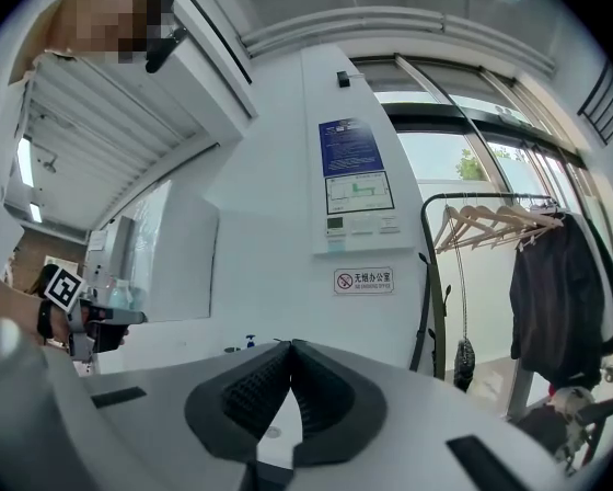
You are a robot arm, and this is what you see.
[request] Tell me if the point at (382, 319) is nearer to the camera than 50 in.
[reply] Yes
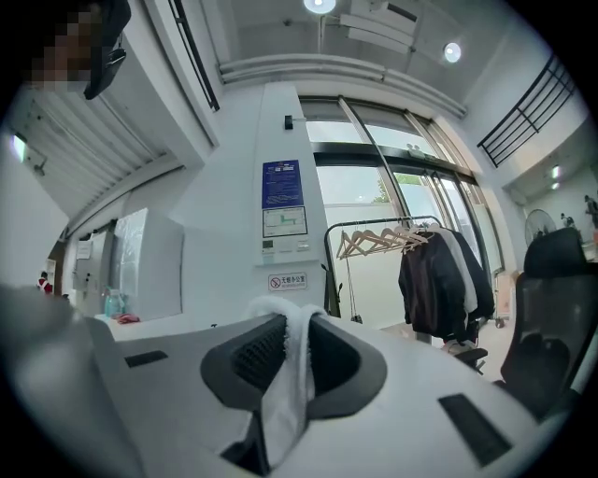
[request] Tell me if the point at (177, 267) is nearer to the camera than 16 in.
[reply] No
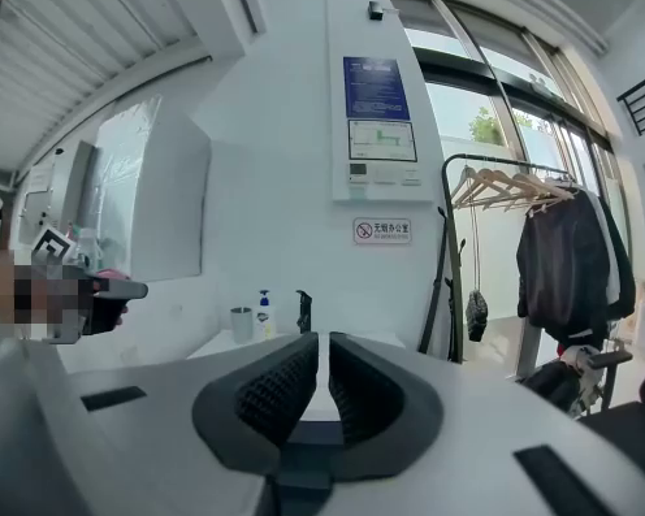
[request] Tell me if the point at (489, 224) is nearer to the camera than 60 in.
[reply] Yes
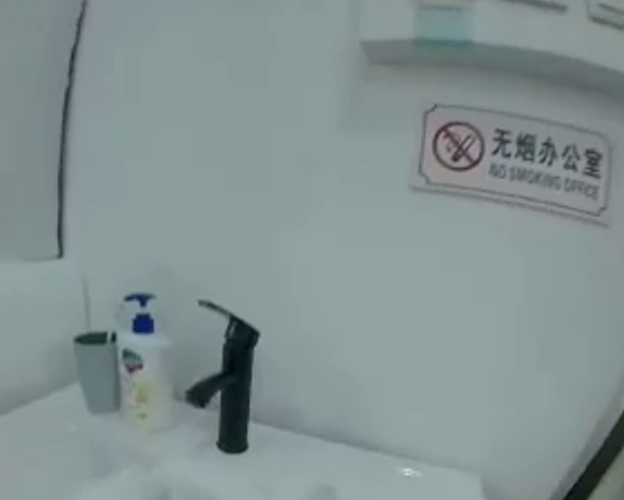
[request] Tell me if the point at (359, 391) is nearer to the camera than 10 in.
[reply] No
